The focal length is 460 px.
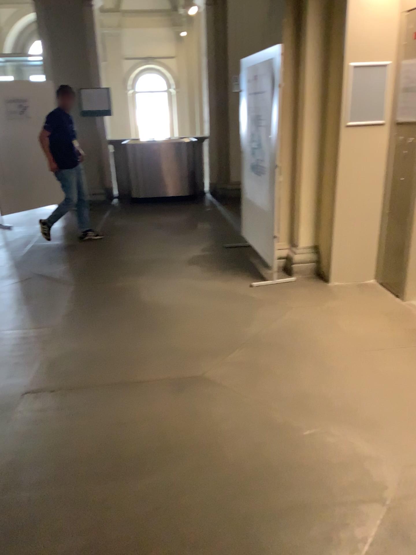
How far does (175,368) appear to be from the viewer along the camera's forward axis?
9.34 feet

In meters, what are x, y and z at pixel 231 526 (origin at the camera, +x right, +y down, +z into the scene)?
(0.09, 0.96, 1.77)

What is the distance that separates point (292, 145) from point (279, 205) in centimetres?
55

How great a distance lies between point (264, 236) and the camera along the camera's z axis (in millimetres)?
4578

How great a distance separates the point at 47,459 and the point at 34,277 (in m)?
2.64

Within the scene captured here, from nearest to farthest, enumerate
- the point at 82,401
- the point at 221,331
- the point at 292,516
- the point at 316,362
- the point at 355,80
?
the point at 292,516, the point at 82,401, the point at 316,362, the point at 221,331, the point at 355,80

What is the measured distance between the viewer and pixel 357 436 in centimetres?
222

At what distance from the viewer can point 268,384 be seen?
105 inches

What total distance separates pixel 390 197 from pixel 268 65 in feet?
5.21

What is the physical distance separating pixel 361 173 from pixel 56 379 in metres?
2.80

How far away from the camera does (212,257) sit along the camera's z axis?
4.85 metres

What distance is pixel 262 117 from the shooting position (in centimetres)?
430

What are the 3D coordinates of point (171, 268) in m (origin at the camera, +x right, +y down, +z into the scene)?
(-0.38, -0.07, 4.59)

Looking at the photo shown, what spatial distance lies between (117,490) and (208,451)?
445mm

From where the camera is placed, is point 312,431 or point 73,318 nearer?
point 312,431

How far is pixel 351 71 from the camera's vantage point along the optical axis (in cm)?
348

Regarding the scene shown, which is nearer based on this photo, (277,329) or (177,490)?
(177,490)

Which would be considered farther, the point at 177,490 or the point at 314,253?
the point at 314,253

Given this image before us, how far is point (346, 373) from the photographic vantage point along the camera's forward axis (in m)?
2.74

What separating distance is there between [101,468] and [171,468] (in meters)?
0.31

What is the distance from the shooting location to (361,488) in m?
1.93

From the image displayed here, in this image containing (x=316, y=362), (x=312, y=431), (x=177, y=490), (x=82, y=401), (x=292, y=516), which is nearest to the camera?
(x=292, y=516)

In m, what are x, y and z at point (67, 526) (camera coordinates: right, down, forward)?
(-0.55, 0.98, 1.79)
